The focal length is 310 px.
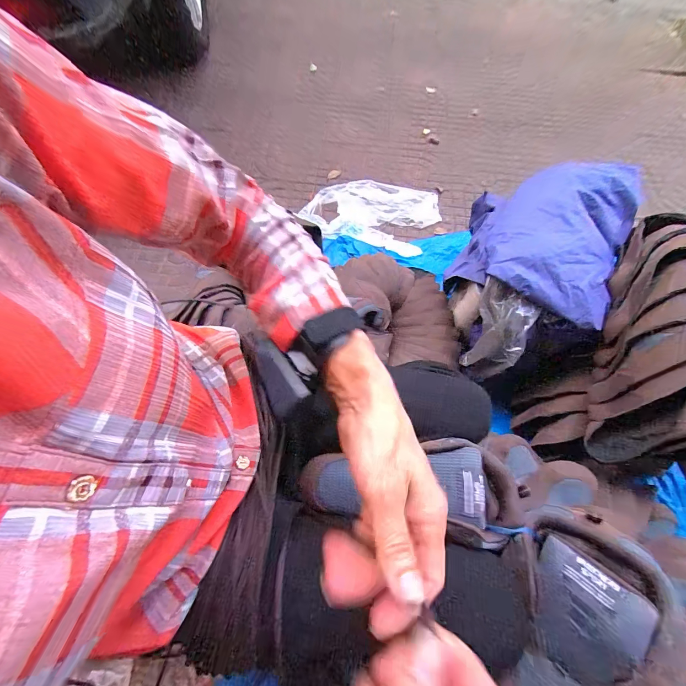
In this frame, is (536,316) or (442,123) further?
(442,123)

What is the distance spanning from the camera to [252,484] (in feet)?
1.042

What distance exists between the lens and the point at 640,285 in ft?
1.806

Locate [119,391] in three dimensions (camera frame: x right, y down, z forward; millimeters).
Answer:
(-114, 25, 160)

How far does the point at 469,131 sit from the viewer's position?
1492 millimetres

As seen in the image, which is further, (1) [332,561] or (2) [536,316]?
(2) [536,316]

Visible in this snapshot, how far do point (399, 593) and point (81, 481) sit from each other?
0.169 metres

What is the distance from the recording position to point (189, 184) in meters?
0.205

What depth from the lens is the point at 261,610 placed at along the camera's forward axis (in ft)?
0.917

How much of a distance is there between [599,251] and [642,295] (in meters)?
0.103

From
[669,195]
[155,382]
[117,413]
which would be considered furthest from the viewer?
[669,195]

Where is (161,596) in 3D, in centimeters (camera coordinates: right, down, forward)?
(-15.2, 21.3, 26.3)

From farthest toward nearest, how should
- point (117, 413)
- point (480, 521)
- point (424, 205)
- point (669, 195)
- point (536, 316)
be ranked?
point (669, 195)
point (424, 205)
point (536, 316)
point (480, 521)
point (117, 413)

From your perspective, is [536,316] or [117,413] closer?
[117,413]

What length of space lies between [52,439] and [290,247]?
0.617ft

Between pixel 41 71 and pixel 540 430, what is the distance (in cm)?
88.8

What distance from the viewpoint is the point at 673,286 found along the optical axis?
51.2 centimetres

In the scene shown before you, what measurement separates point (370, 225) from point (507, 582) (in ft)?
3.290

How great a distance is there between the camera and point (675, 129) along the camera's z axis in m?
1.559

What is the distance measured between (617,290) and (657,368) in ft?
0.488

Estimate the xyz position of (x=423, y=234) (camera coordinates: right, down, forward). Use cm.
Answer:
(27.9, -37.6, 108.4)

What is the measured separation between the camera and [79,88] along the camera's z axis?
155 millimetres

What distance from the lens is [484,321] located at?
24.99 inches
